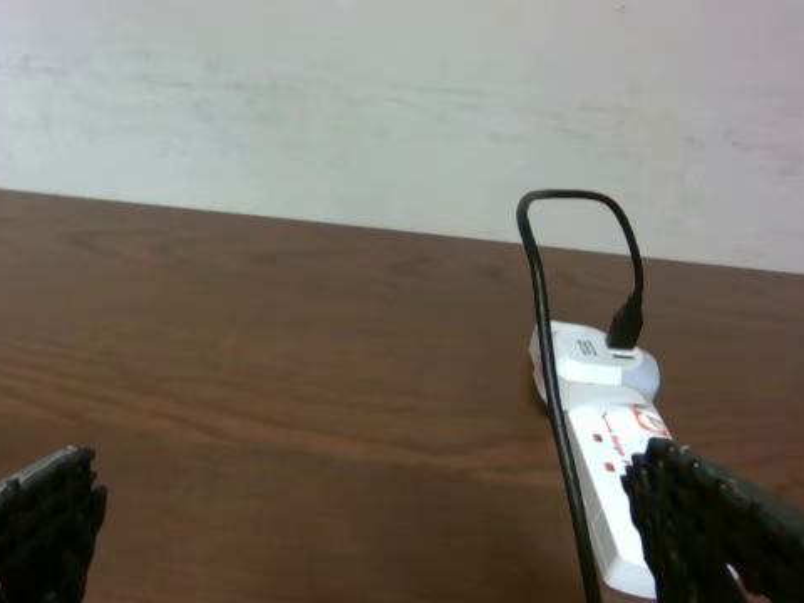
**Question:** Sideways distance, fingertips to the black plug at x=630, y=327?
[1] right: 6.6 inches
[2] left: 6.6 inches
**Answer:** 1

**Question:** How far ahead along the tool axis is the black plug at x=630, y=327 from the TCP?
[1] 39.1 inches
[2] 14.4 inches
[3] 23.8 inches
[4] 8.8 inches
**Answer:** 4

